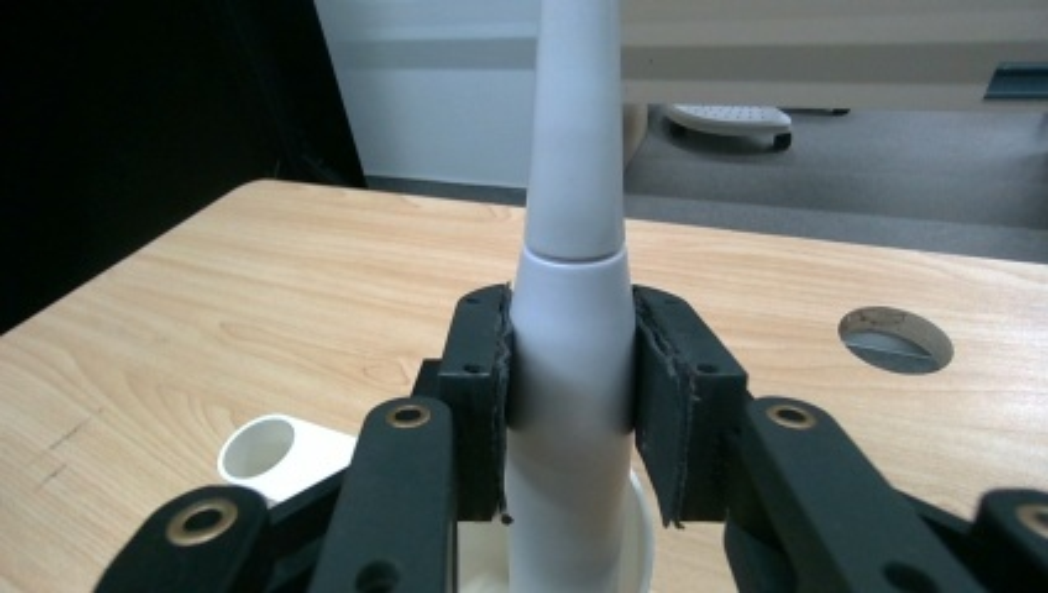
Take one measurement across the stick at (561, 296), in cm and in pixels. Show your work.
Real size: about 1.9 cm
Opposite edges: (512, 296), (631, 296)
Size in pixels = 631 - 512 = 119 px
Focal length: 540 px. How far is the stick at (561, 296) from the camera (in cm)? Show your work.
Distance = focal length * real size / size in pixels = 540 * 1.9 / 119 = 8.6 cm
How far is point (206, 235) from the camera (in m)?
0.46
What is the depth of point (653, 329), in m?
0.09
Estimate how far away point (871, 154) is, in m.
1.56
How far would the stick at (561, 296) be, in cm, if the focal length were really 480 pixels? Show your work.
Distance = focal length * real size / size in pixels = 480 * 1.9 / 119 = 7.7 cm
